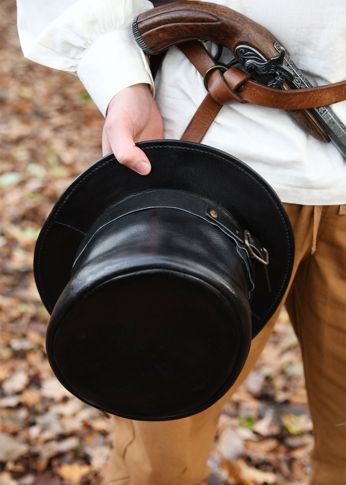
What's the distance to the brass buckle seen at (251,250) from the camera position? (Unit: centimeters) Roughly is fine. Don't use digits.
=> Seventy-one centimetres
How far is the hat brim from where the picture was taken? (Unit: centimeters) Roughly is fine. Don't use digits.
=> Seventy-four centimetres
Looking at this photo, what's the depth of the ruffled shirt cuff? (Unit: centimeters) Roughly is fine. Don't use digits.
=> Seventy-six centimetres
